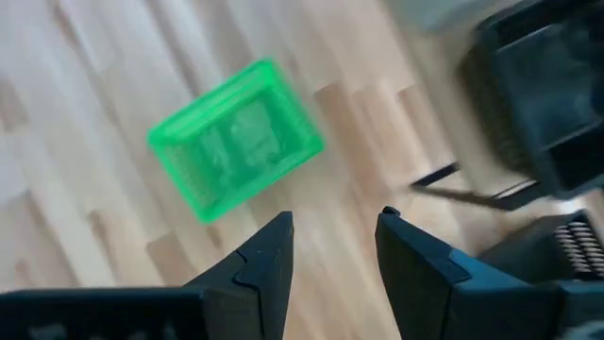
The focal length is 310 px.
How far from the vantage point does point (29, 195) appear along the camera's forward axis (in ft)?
1.19

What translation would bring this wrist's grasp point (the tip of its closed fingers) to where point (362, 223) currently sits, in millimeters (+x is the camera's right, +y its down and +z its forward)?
(59, 46, 272)

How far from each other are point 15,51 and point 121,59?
0.12m

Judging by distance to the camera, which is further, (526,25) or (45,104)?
(45,104)

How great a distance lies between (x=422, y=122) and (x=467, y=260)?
0.34m

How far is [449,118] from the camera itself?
23.0 centimetres

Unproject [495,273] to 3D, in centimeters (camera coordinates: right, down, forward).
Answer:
(4.0, 2.1, 6.4)

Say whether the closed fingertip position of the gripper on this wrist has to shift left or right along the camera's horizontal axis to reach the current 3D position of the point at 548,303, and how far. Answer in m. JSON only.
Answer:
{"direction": "right", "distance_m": 0.021}

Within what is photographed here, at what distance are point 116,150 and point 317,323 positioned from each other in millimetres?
324

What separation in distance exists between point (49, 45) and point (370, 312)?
506 mm

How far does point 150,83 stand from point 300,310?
1.089 feet

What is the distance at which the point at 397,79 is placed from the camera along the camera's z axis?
0.38m

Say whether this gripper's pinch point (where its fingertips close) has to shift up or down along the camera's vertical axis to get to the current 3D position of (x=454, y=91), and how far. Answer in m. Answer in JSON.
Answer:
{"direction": "up", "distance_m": 0.078}

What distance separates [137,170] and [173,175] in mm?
87

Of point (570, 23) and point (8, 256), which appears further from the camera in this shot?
point (8, 256)

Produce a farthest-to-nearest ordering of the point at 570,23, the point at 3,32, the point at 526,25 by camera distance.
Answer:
the point at 3,32 > the point at 570,23 > the point at 526,25

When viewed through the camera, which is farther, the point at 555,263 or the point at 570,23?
the point at 555,263

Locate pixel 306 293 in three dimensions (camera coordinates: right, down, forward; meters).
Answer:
(-0.001, 0.151, 0.380)

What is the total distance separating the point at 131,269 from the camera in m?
0.37

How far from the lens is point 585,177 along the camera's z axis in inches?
7.05

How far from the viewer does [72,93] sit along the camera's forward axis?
1.193 feet

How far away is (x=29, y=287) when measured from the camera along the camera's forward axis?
1.194 ft

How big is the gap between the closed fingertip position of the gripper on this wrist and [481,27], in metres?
0.15

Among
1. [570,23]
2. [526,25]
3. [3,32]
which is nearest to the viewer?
[526,25]

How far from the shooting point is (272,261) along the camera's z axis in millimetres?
68

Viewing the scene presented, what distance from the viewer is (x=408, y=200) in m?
0.38

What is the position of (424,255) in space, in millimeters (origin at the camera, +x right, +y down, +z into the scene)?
(28, 20, 72)
